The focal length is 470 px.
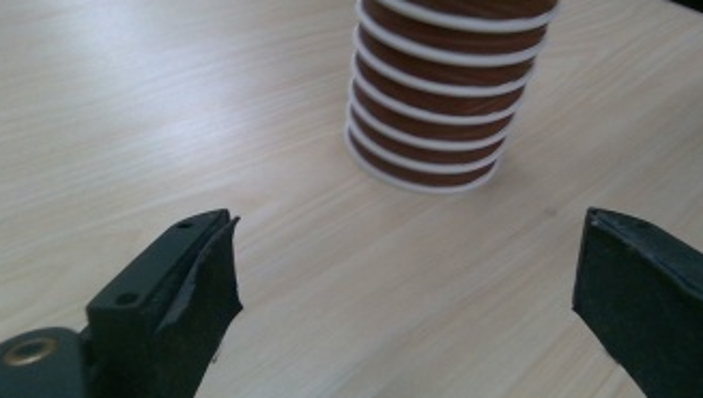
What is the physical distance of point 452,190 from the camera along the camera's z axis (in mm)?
239

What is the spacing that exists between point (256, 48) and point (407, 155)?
166 millimetres

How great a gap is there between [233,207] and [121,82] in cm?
13.1

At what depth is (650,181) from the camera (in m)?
0.263

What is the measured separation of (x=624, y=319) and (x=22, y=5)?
428 millimetres

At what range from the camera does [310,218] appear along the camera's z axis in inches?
8.67

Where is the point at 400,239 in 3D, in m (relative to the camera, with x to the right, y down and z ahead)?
(0.023, 0.019, 0.216)

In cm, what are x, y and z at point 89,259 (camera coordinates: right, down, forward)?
(-10.8, 2.5, 19.2)

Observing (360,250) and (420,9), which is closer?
(420,9)

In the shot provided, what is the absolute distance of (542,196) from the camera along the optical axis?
24.6 cm

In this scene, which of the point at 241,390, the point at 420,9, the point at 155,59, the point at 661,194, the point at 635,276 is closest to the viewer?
the point at 635,276

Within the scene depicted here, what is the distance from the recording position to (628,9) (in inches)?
18.05

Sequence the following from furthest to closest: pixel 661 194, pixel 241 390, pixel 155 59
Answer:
pixel 155 59 → pixel 661 194 → pixel 241 390

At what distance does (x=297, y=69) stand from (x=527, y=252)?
7.51 inches

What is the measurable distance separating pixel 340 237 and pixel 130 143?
0.126 metres

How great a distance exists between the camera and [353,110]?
0.802ft

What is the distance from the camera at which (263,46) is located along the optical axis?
33.5cm

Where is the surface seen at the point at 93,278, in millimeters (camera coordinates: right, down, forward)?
(-103, 32, 187)

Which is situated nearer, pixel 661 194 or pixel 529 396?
pixel 529 396

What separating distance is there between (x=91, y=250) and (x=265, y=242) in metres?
0.072

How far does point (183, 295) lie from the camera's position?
75mm

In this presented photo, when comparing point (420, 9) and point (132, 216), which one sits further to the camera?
point (132, 216)

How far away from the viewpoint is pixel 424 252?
21.1 cm
